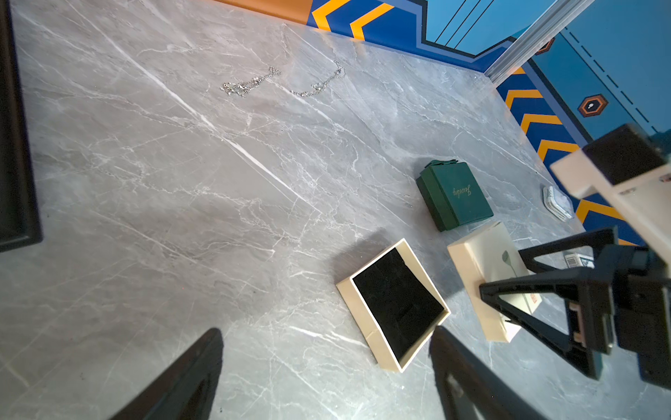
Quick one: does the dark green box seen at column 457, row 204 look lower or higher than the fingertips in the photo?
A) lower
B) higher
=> B
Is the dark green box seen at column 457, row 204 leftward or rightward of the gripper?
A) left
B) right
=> B
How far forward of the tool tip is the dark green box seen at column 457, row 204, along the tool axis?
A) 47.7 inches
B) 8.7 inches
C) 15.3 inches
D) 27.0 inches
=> B
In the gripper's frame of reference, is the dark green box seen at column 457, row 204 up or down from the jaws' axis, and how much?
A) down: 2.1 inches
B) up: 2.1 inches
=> A
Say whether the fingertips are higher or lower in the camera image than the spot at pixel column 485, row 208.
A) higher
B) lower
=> B
